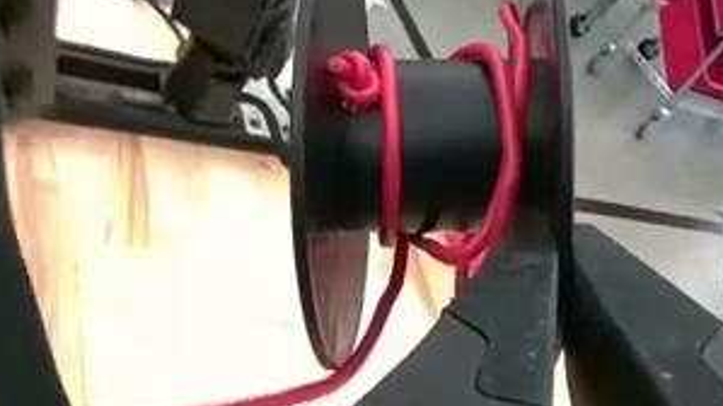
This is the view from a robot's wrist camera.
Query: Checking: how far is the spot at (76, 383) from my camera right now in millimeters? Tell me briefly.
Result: The spot at (76, 383) has a depth from the camera of 483 mm.
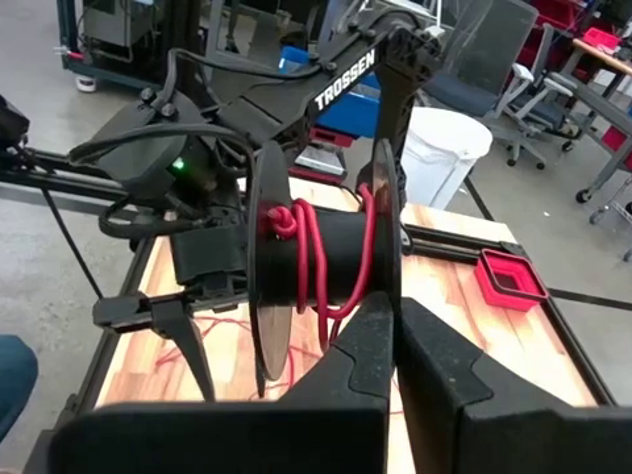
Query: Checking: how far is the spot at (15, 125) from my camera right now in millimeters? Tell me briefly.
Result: The spot at (15, 125) has a depth from the camera of 647 mm.
